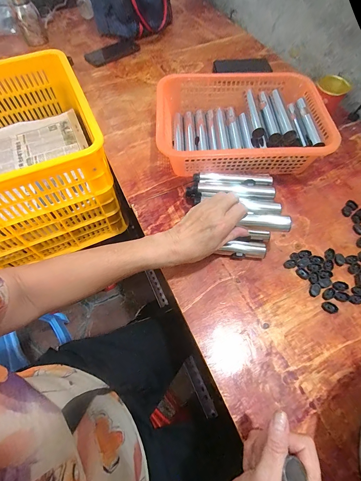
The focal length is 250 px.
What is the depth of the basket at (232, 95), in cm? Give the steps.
Endpoints: (154, 137), (341, 135)
Physical size ≈ 39.5 cm
Size in pixels = √((341 − 154)² + (137 − 135)²) = 187 px
Distance = focal length × physical size ÷ size in pixels = 250 × 39.5 ÷ 187 = 52.8 cm
